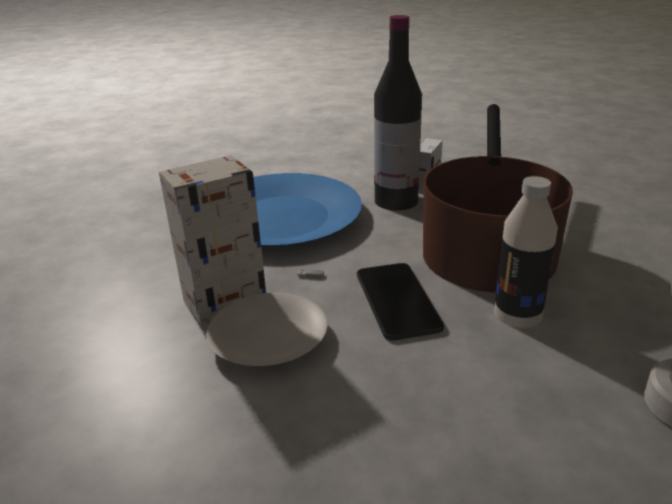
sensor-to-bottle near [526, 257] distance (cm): 69.3
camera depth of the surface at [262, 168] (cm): 120.0
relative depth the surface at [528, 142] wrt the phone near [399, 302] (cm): 49.7
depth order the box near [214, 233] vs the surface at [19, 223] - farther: surface at [19, 223]
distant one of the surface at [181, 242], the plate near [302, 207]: plate near [302, 207]
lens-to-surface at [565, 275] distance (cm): 83.8
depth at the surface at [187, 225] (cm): 70.5
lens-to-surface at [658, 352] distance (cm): 69.3
